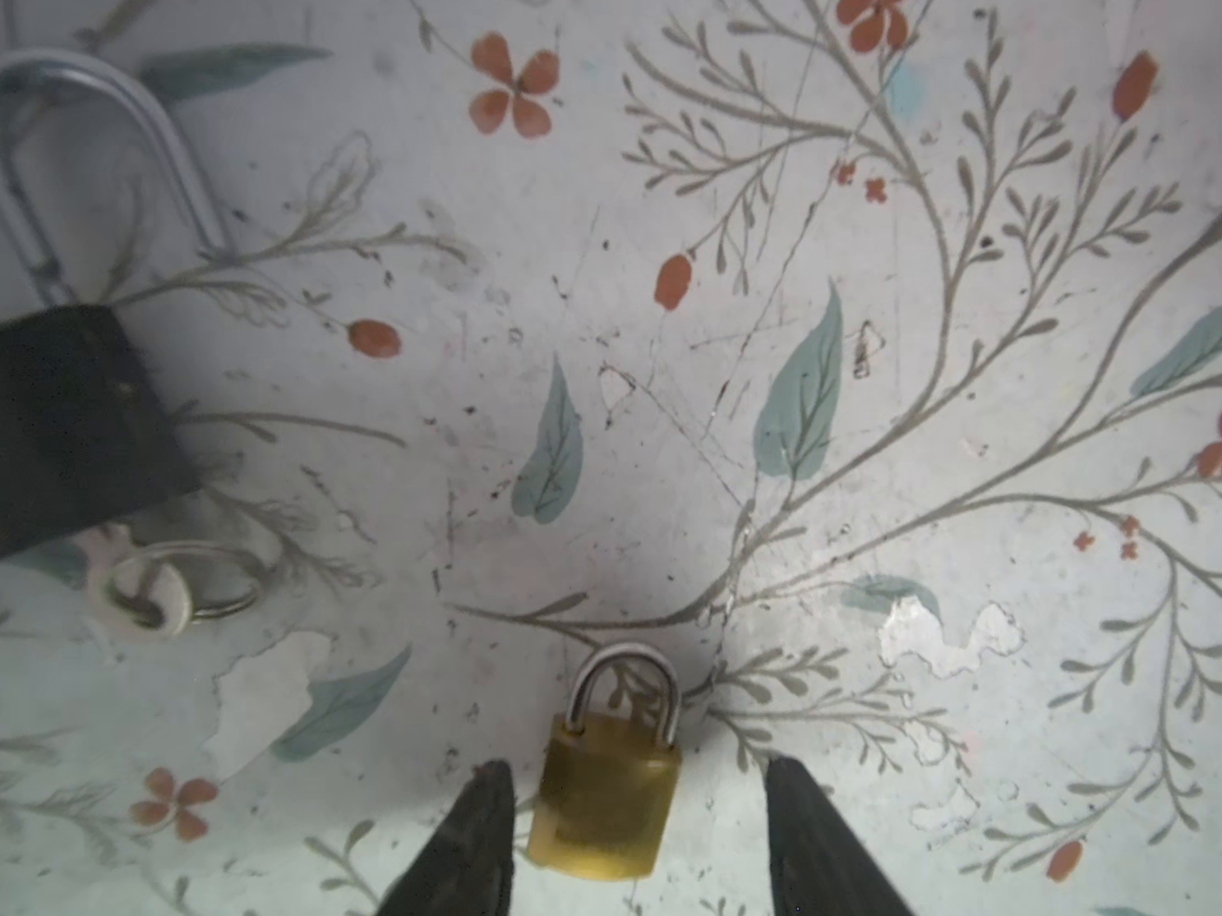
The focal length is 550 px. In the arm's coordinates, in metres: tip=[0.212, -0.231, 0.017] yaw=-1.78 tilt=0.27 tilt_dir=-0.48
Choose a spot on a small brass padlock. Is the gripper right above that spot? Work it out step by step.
Small brass padlock: pixel (606, 798)
Where the gripper would land: (640, 775)
Gap right in the image ≈ -0.006 m
Gap up in the image ≈ -0.004 m
Image right, in the arm's axes = (cos(yaw), sin(yaw)) = (cos(-1.78), sin(-1.78)) = (-0.208, -0.978)
Image up, in the arm's axes = (-sin(yaw), cos(yaw)) = (0.978, -0.208)
Move = gap right · image right + gap up · image up = -0.006 · (-0.208, -0.978) + (-0.004) · (0.978, -0.208) = (-0.003, 0.007) m
Target = tip + move = (0.212, -0.231) + (-0.003, 0.007) = (0.209, -0.224) m
Length of the move = √((-0.003)² + 0.007²) = 0.008 m
Lined up (within 0.02 m)? 0.008 < 0.02, so yes
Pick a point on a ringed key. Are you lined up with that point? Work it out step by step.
Ringed key: pixel (142, 595)
Where the gripper would land: (640, 775)
Gap right in the image ≈ -0.080 m
Gap up in the image ≈ 0.034 m
Image right, in the arm's axes = (cos(yaw), sin(yaw)) = (cos(-1.78), sin(-1.78)) = (-0.208, -0.978)
Image up, in the arm's axes = (-sin(yaw), cos(yaw)) = (0.978, -0.208)
Move = gap right · image right + gap up · image up = -0.080 · (-0.208, -0.978) + 0.034 · (0.978, -0.208) = (0.050, 0.071) m
Target = tip + move = (0.212, -0.231) + (0.050, 0.071) = (0.262, -0.160) m
Length of the move = √(0.050² + 0.071²) = 0.087 m
Lined up (within 0.02 m)? 0.087 ≥ 0.02, so no
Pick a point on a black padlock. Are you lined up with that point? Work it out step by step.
Black padlock: pixel (43, 425)
Where the gripper would land: (640, 775)
Gap right in the image ≈ -0.085 m
Gap up in the image ≈ 0.060 m
Image right, in the arm's axes = (cos(yaw), sin(yaw)) = (cos(-1.78), sin(-1.78)) = (-0.208, -0.978)
Image up, in the arm's axes = (-sin(yaw), cos(yaw)) = (0.978, -0.208)
Move = gap right · image right + gap up · image up = -0.085 · (-0.208, -0.978) + 0.060 · (0.978, -0.208) = (0.076, 0.071) m
Target = tip + move = (0.212, -0.231) + (0.076, 0.071) = (0.288, -0.160) m
Length of the move = √(0.076² + 0.071²) = 0.104 m
Lined up (within 0.02 m)? 0.104 ≥ 0.02, so no
